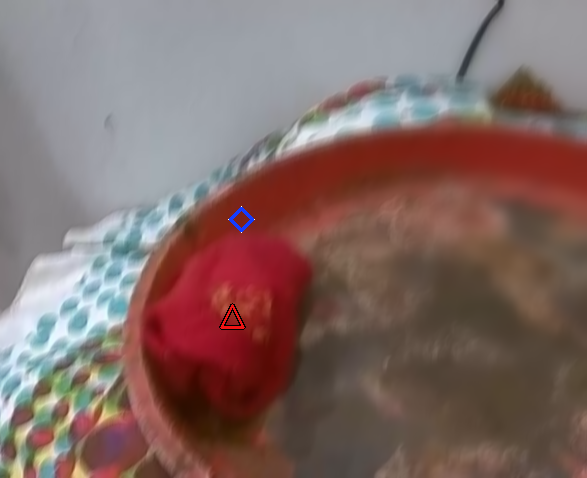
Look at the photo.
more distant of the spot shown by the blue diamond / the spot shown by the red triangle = The spot shown by the blue diamond
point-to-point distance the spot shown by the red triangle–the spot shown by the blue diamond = 139mm
